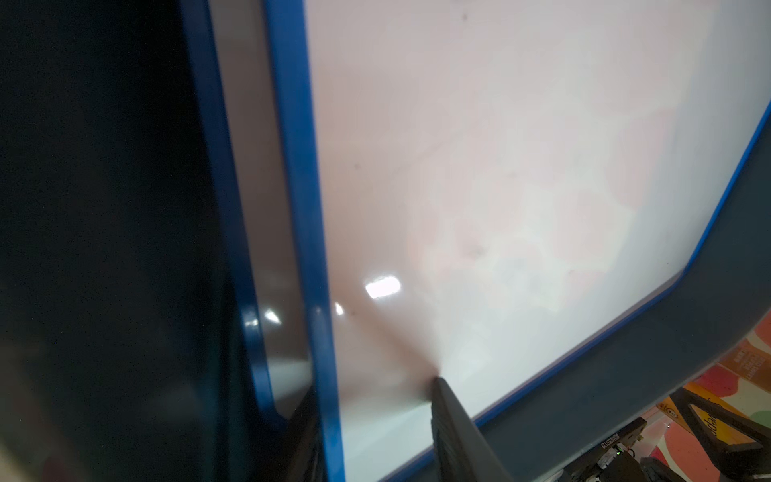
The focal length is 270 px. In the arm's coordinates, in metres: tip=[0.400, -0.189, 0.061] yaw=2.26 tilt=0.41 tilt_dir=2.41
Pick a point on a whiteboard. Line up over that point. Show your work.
Whiteboard: at (500, 167)
Where the gripper would land: (381, 388)
Error right in the picture ≈ 0.022 m
Error up in the picture ≈ 0.072 m
Picture right, in the arm's axes = (cos(yaw), sin(yaw)) = (cos(2.26), sin(2.26)) = (-0.636, 0.772)
Picture up, in the arm's axes = (-sin(yaw), cos(yaw)) = (-0.772, -0.636)
Move = error right · picture right + error up · picture up = 0.022 · (-0.636, 0.772) + 0.072 · (-0.772, -0.636) = (-0.070, -0.029) m
Target = tip + move = (0.400, -0.189) + (-0.070, -0.029) = (0.330, -0.218) m
Distance to move = √((-0.070)² + (-0.029)²) = 0.076 m
Lined up to begin with (within 0.02 m)? 0.076 ≥ 0.02, so no
